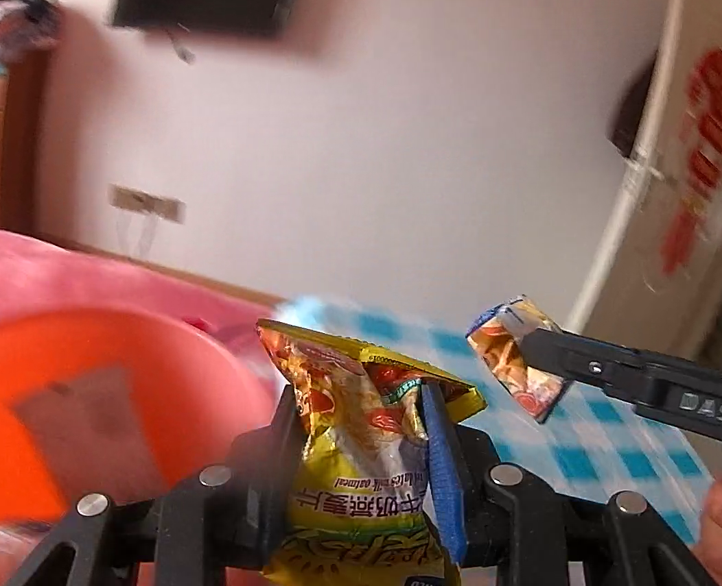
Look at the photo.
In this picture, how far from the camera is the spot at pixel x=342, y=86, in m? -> About 1.374 meters.
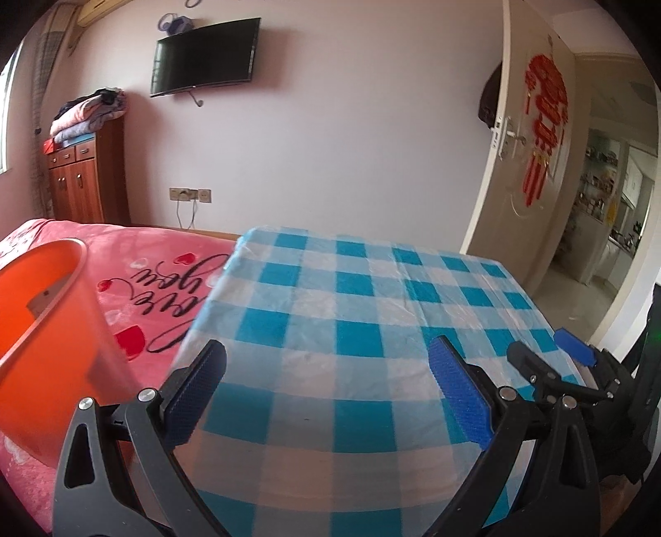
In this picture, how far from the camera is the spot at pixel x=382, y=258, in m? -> About 0.465 meters.
